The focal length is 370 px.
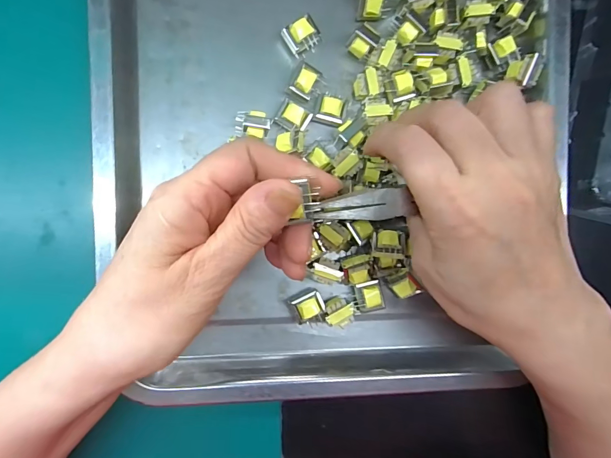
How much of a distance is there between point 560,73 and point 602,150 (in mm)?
56

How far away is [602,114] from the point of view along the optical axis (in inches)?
9.90

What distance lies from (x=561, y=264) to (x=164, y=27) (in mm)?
253

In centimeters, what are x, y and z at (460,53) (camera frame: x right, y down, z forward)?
(9.8, -11.1, 24.2)

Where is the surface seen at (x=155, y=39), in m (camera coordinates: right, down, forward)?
(-0.093, -0.117, 0.223)

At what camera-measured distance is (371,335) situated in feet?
0.831

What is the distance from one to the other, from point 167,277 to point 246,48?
168mm

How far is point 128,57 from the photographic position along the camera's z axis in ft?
0.696

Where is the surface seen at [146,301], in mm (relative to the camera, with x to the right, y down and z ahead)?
(-59, 27, 133)

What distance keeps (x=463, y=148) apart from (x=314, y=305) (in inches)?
4.83

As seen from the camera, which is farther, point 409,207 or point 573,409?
point 573,409

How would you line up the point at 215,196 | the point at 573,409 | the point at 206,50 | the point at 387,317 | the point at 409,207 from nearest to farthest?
1. the point at 215,196
2. the point at 409,207
3. the point at 573,409
4. the point at 206,50
5. the point at 387,317

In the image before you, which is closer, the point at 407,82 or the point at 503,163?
the point at 503,163

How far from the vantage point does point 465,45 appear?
0.240m

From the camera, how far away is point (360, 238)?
235 millimetres

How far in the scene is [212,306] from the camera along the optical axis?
0.146 metres

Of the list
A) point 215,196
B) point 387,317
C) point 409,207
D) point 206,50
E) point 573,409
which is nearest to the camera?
point 215,196

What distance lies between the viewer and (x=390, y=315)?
0.255 metres

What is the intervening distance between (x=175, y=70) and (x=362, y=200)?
0.152m

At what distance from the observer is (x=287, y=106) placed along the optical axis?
22.8cm

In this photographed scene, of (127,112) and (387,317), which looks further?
(387,317)

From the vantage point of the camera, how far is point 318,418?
25.1cm

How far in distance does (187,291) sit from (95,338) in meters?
0.037
